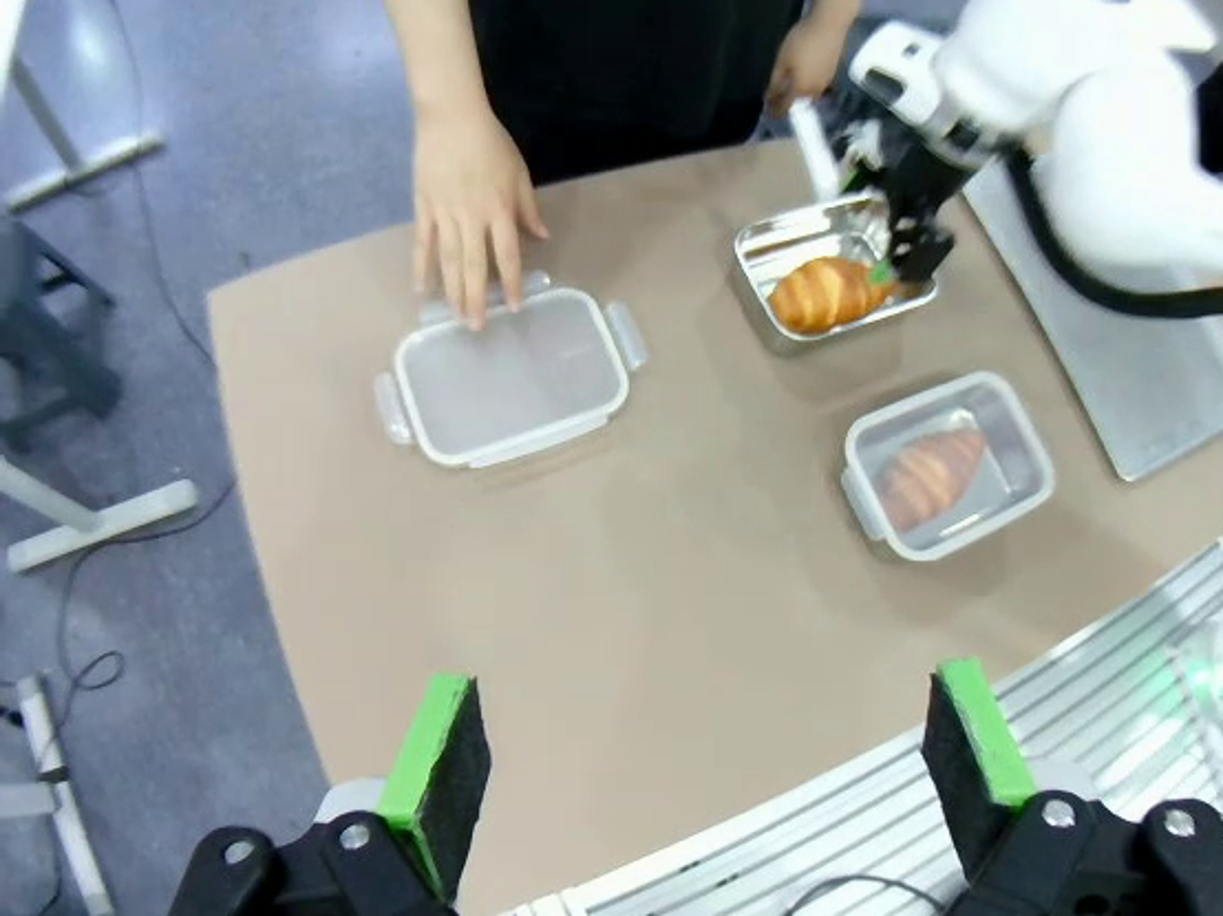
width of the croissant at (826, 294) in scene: 6.4cm
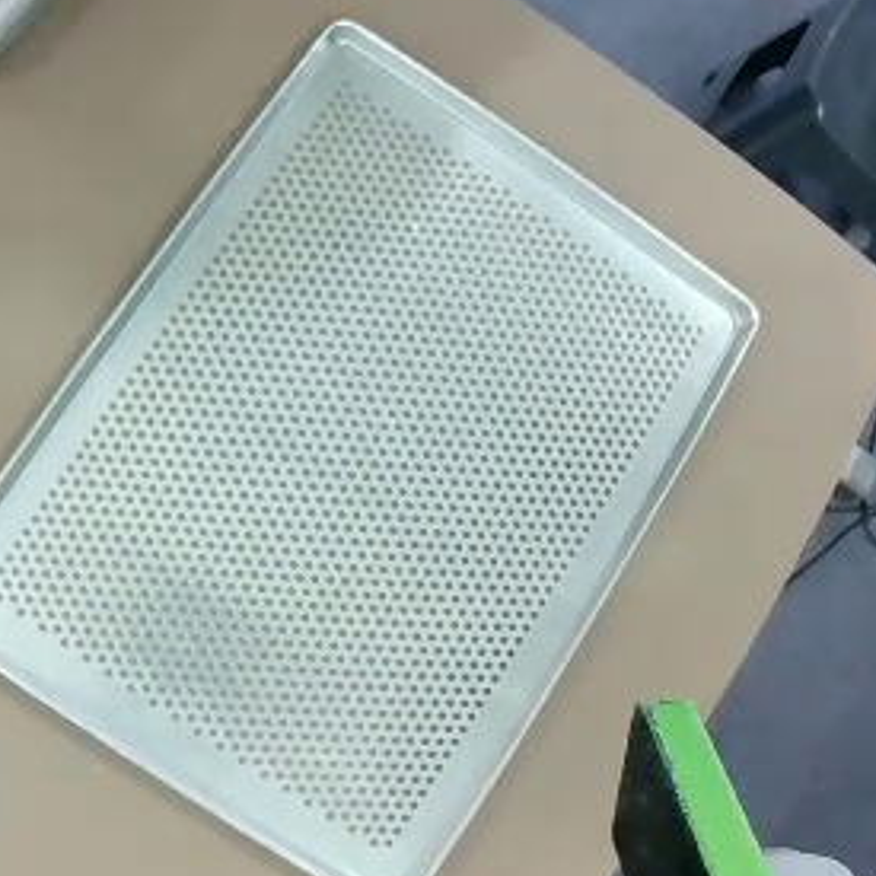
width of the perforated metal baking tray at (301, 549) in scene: 30.8cm
